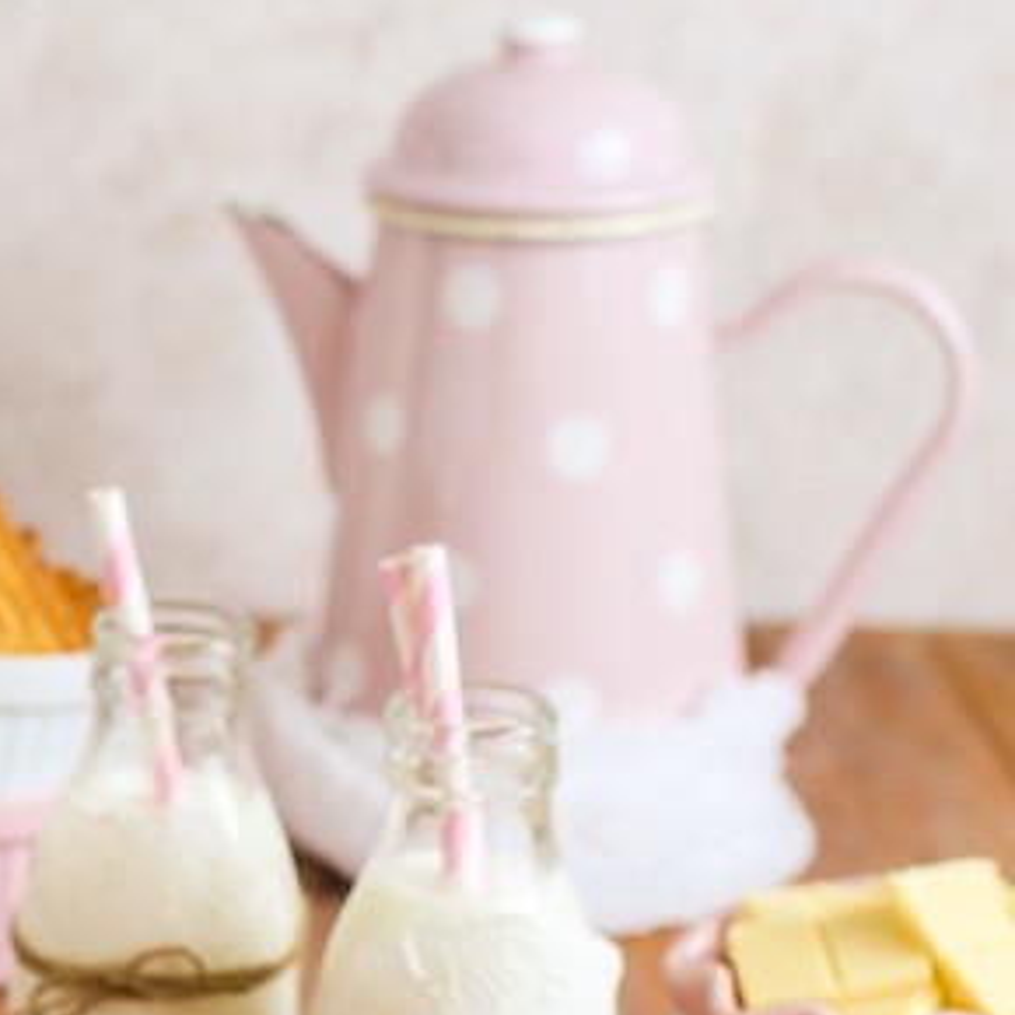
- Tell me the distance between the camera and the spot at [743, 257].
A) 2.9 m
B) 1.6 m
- B)
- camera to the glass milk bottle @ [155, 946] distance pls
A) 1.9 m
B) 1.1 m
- B)
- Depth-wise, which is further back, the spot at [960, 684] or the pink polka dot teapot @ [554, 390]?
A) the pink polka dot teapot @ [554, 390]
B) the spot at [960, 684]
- B)
